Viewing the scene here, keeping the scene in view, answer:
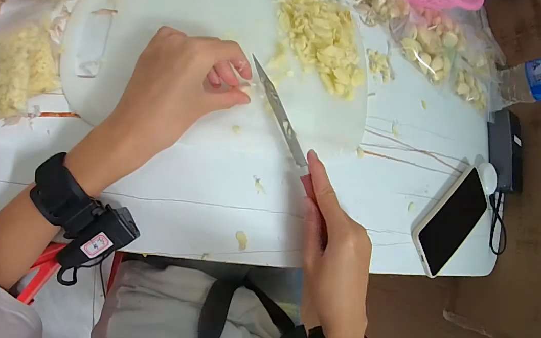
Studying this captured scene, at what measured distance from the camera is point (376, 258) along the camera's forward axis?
33.9 centimetres

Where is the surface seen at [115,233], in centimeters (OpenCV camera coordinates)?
(-11.8, 4.8, 21.5)

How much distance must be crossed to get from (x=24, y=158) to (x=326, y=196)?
0.277 metres

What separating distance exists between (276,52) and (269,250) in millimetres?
198

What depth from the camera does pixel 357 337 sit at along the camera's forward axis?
265 mm

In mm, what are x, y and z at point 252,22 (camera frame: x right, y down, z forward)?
(-12, -153, 303)

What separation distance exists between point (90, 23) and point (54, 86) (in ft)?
0.254

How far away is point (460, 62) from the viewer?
15.50 inches

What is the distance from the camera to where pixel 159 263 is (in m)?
0.377

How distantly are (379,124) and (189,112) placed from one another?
0.225 meters

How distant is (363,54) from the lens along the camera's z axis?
0.346m

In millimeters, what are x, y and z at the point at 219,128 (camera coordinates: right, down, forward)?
(-46, -38, 286)

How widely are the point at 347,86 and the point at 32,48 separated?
0.309m

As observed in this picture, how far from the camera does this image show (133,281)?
0.366m

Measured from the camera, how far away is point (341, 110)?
1.081 feet

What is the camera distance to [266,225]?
29.7 cm

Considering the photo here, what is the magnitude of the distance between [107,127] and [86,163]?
0.030 metres

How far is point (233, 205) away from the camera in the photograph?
0.940ft
